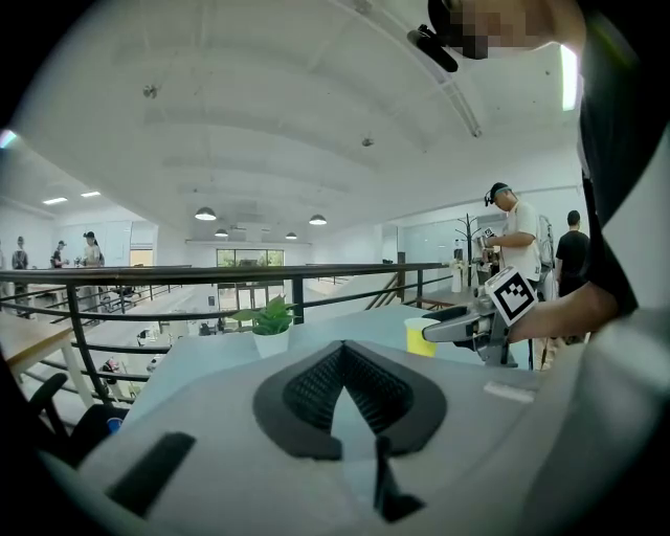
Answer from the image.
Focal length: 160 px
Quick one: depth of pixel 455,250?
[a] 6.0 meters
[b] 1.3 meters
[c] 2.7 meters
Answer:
[c] 2.7 meters
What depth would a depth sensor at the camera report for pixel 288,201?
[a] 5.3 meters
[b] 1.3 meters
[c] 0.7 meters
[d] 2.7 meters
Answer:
[a] 5.3 meters
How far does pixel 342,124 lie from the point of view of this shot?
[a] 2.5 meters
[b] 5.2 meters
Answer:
[a] 2.5 meters
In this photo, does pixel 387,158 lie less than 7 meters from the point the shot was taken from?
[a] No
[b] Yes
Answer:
[b] Yes
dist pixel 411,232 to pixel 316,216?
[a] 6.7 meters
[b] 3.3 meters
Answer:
[b] 3.3 meters
